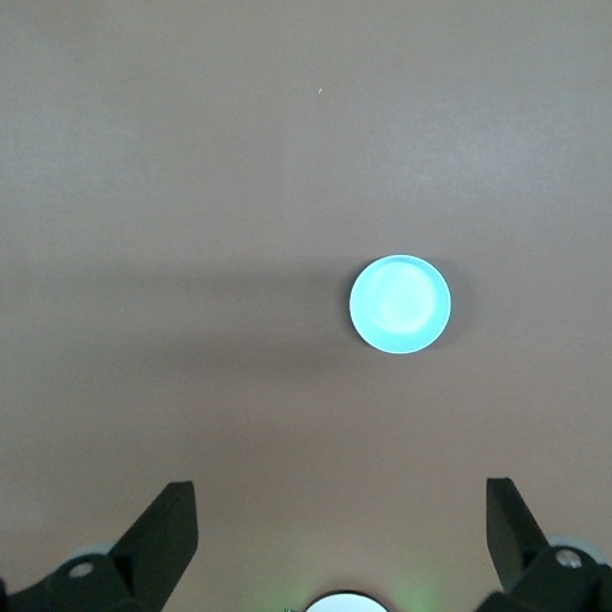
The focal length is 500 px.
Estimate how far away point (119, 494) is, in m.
0.70
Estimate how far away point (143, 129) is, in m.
0.60
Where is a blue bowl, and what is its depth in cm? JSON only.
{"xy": [400, 293], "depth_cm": 61.4}
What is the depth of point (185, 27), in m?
0.57
